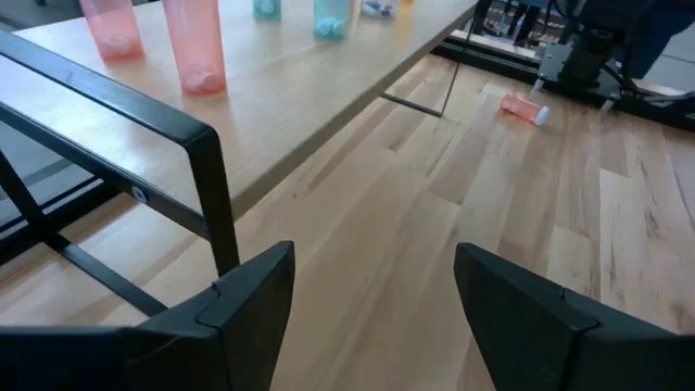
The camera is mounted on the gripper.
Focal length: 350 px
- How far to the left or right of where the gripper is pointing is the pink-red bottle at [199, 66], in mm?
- Left: 85 millimeters.
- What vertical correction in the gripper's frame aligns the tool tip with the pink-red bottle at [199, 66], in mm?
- Up: 58 millimeters.
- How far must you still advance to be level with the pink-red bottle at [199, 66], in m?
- 0.089 meters.
